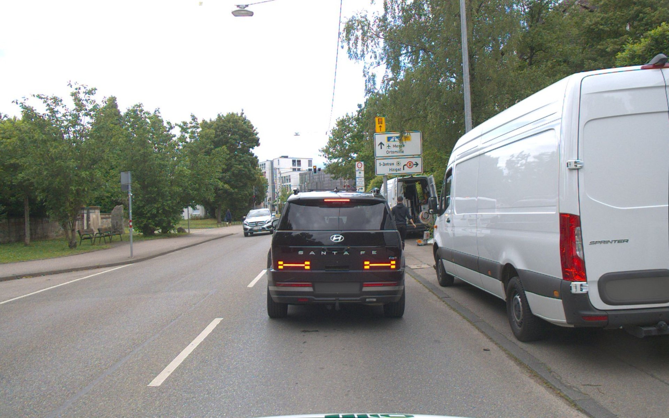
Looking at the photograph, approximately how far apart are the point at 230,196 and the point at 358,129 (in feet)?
51.1

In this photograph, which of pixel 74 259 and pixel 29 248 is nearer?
pixel 74 259

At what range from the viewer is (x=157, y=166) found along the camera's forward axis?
3249cm

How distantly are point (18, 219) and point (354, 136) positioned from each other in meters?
37.9

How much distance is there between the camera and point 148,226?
33619 millimetres

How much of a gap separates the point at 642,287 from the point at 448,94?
1595cm

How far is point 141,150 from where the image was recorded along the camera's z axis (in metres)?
31.6

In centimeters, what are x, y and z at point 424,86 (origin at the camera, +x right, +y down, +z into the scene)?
(322, -433, 2145)

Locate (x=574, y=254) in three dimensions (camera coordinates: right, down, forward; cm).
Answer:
(209, 41, 500)

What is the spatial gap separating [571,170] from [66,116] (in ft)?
70.8

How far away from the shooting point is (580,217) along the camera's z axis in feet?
16.2

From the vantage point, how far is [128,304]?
30.7 feet

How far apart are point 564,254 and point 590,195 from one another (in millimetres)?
550

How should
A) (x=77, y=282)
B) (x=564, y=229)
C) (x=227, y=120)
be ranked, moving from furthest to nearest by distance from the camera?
(x=227, y=120), (x=77, y=282), (x=564, y=229)

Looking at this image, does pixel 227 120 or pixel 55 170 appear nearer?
pixel 55 170

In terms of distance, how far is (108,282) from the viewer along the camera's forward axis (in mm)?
13162

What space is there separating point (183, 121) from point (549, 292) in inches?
1302

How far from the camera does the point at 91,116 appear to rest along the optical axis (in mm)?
22616

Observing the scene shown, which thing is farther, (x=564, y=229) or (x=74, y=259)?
(x=74, y=259)

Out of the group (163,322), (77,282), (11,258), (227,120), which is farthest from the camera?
(227,120)

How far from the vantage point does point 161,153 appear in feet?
112

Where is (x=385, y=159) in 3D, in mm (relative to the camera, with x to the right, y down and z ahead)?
(1948, -1869, 23987)

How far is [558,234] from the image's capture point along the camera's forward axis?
205 inches
